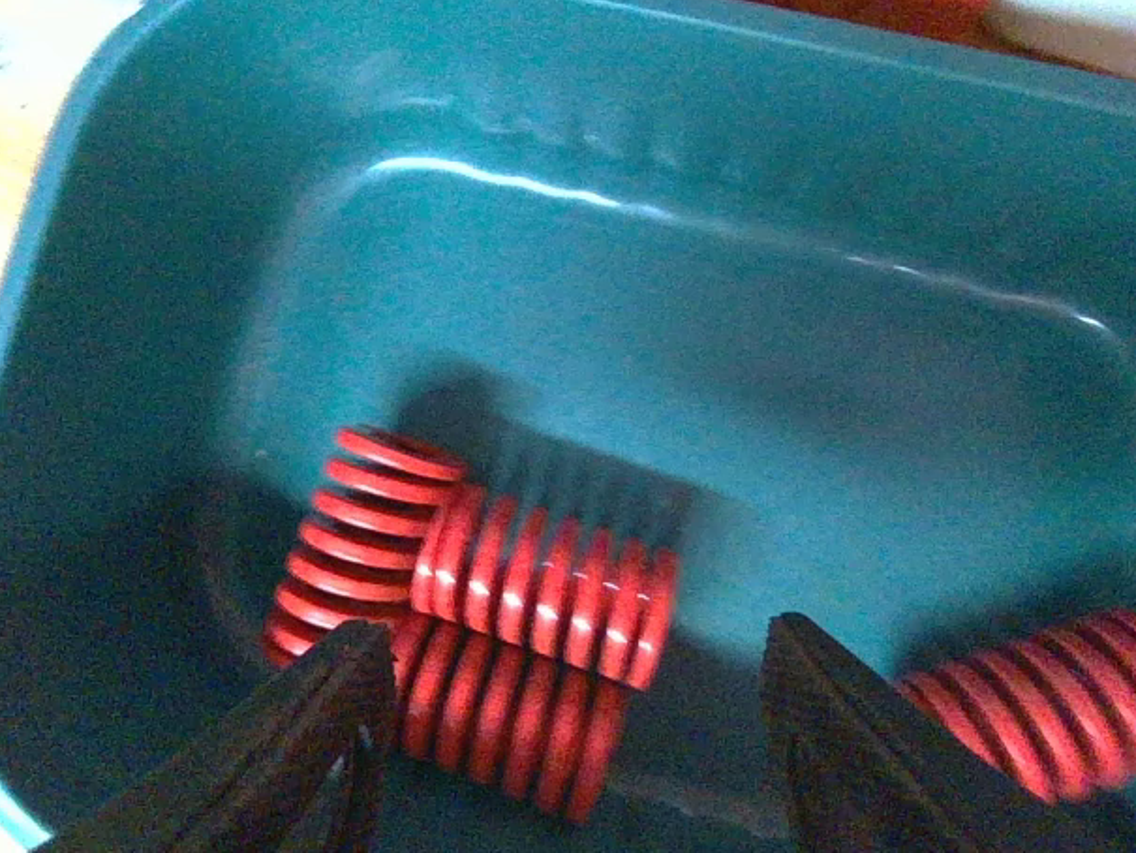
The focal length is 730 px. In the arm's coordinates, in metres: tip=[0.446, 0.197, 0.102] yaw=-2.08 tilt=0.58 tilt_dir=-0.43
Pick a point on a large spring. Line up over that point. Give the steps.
Large spring: at (592, 607)
Going straight down, the gripper lands at: (597, 590)
Offset right in the image ≈ -0.002 m
Offset up in the image ≈ -0.003 m
Image right, in the arm's axes = (cos(yaw), sin(yaw)) = (cos(-2.08), sin(-2.08)) = (-0.487, -0.873)
Image up, in the arm's axes = (-sin(yaw), cos(yaw)) = (0.873, -0.487)
Move = offset right · image right + offset up · image up = -0.002 · (-0.487, -0.873) + (-0.003) · (0.873, -0.487) = (-0.002, 0.003) m
Target = tip + move = (0.446, 0.197) + (-0.002, 0.003) = (0.444, 0.200) m
Length of the move = √((-0.002)² + 0.003²) = 0.004 m
Already lined up (within 0.02 m)? 0.004 < 0.02, so yes
